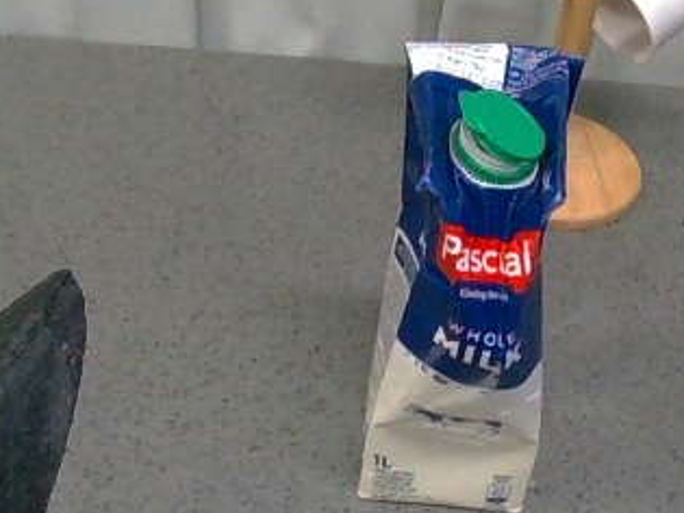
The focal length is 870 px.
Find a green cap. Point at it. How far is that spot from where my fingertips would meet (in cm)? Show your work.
Where the fingertips would meet: pixel (435, 329), depth ≈ 10.2 cm
Green cap: pixel (498, 138), depth ≈ 28.8 cm
Forward = object depth - fingertip depth = 28.8 - 10.2 = 18.6 cm
Right of the fingertips ≈ 3.7 cm
Down from the fingertips ≈ -2.4 cm
Total distance = √(forward² + right² + down²) = √(18.6² + 3.7² + (-2.4)²) = 19.1 cm
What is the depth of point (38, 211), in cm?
54.0
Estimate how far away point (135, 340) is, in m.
0.457
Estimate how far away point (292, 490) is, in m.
0.389
